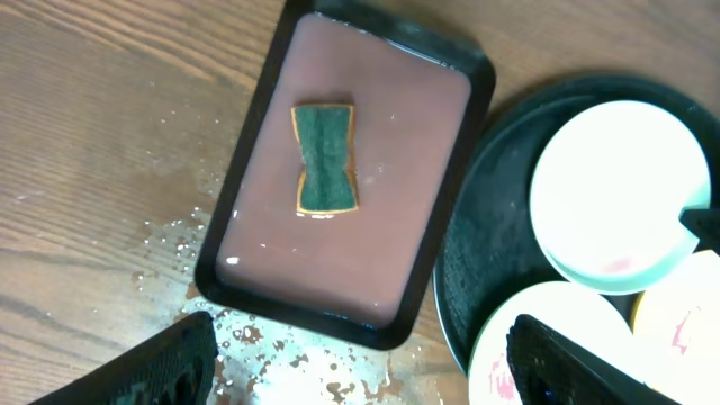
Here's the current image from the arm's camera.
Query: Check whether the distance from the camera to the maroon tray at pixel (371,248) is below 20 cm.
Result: No.
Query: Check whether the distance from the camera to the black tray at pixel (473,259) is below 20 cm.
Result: No.
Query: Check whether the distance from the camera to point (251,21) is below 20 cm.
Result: No.
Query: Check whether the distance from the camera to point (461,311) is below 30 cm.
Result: No.
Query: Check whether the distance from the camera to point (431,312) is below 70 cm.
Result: Yes.
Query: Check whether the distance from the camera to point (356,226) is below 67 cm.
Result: Yes.
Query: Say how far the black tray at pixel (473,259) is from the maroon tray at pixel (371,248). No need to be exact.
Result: 10 cm.
